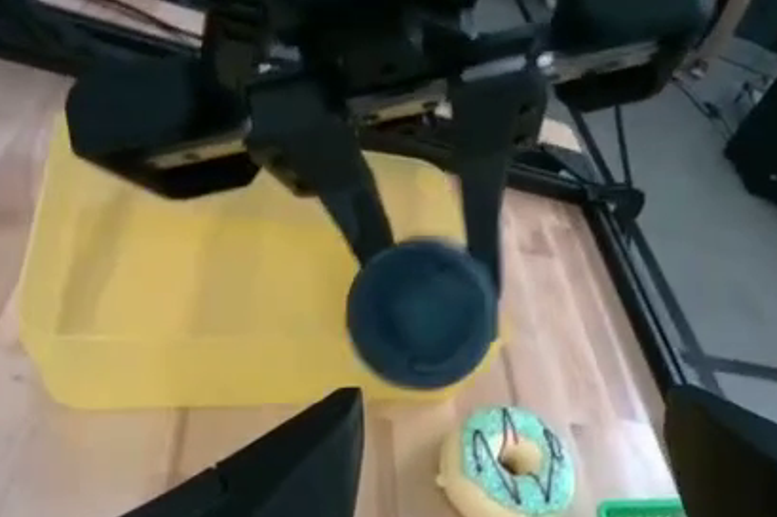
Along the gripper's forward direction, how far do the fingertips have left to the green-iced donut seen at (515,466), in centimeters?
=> 22.2 cm
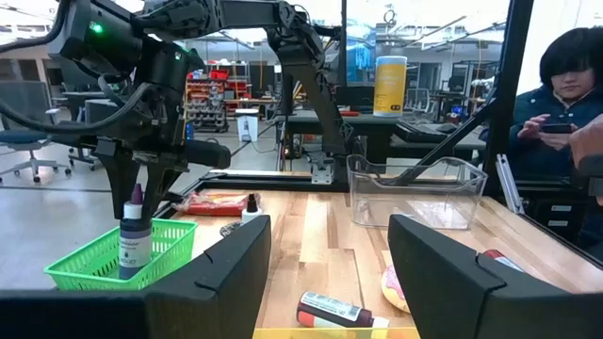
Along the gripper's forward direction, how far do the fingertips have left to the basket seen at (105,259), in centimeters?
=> 23.9 cm
